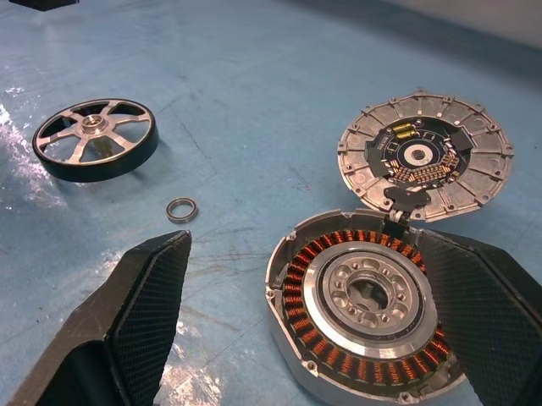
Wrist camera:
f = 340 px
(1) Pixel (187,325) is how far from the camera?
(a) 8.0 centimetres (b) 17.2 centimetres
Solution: b
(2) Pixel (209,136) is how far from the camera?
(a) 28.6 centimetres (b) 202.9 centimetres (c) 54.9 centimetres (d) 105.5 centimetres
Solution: a
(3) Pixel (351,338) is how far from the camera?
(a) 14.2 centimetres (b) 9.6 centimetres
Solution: a
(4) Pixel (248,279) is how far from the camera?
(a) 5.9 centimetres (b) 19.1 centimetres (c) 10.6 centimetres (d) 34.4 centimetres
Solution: b
